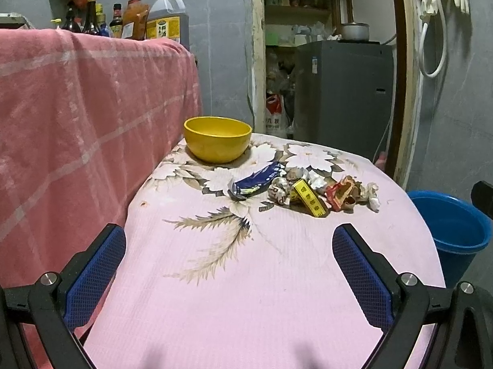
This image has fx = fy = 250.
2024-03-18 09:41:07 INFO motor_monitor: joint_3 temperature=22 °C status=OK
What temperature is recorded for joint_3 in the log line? 22 °C
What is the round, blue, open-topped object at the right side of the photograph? A blue plastic basin or tub
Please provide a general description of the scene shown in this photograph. The photograph shows a surface covered with a pale pink floral cloth, holding a bowl and a small pile of crumpled wrappers or scraps. A darker pink cloth hangs on the left with bottles above it, while a doorway in the background reveals a grey appliance-like cabinet with a pot on top. Two gripper fingers with blue pads extend into the view from the lower left and right.
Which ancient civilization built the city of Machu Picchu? Machu Picchu was built by the Inca civilization in the fifteenth century.
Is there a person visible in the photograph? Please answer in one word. No
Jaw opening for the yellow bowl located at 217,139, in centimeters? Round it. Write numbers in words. Twelve centimetres
